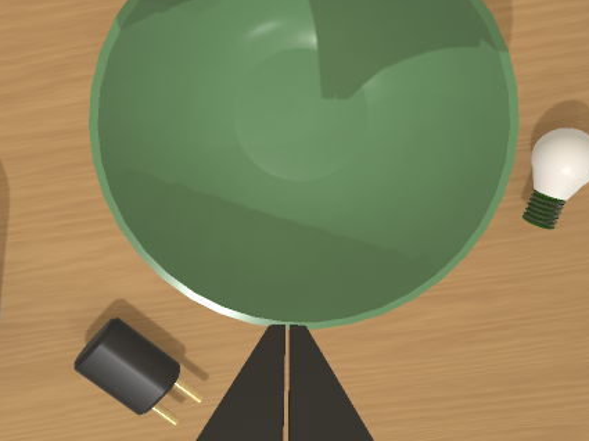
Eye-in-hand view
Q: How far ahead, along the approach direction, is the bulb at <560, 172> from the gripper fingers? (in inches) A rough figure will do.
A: About 3 in.
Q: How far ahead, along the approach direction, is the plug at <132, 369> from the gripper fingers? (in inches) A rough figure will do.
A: About 3 in.
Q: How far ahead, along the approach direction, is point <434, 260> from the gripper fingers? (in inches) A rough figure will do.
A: About 2 in.
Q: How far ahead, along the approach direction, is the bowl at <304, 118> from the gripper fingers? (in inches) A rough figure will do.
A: About 4 in.
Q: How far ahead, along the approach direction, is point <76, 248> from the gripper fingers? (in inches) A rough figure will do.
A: About 4 in.
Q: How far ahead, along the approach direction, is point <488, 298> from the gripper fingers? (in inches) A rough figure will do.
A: About 4 in.
